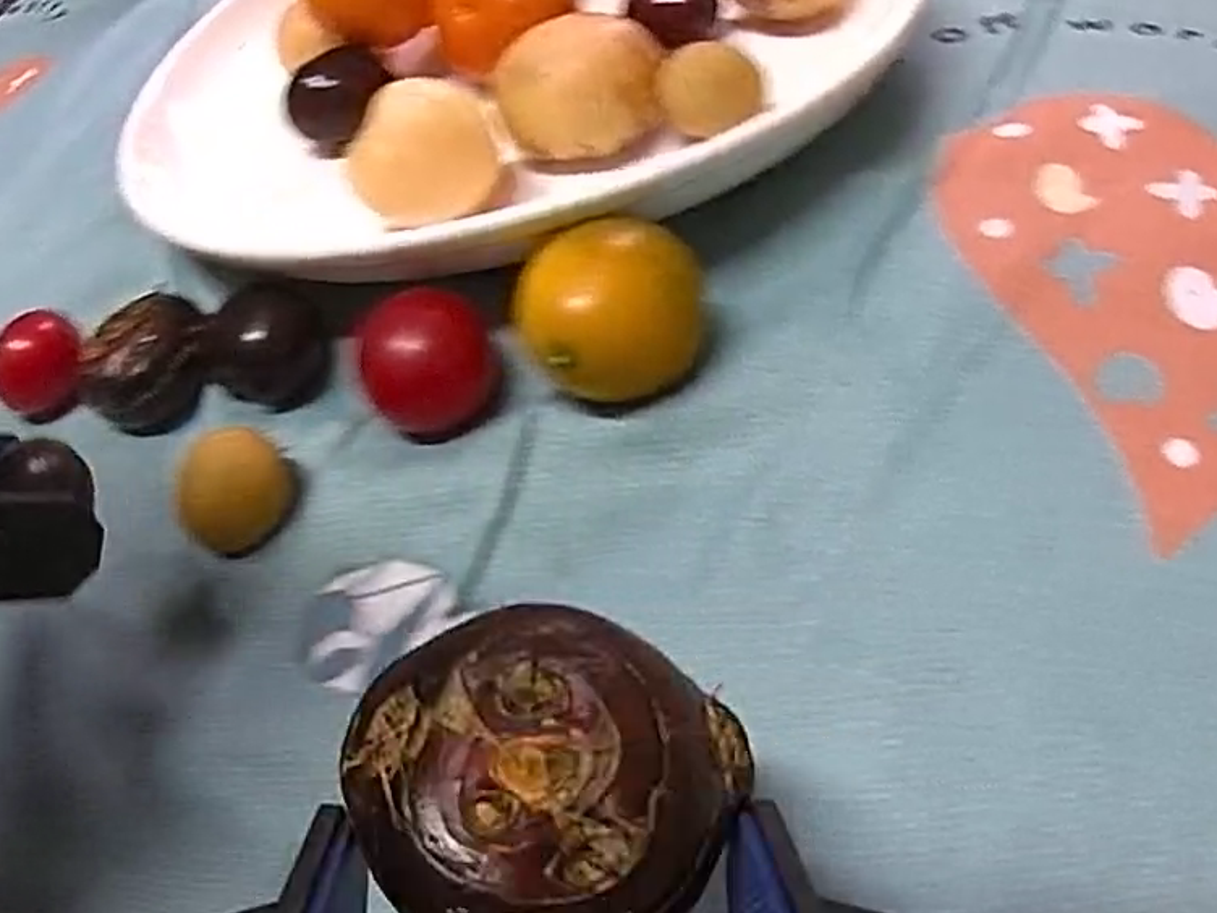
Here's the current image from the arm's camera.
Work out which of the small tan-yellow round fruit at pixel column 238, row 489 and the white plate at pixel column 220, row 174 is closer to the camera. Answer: Going with the small tan-yellow round fruit.
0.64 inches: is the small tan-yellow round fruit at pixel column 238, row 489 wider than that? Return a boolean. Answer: True
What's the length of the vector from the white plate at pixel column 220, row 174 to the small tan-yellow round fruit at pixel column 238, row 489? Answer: Best guess: 5.6 inches.
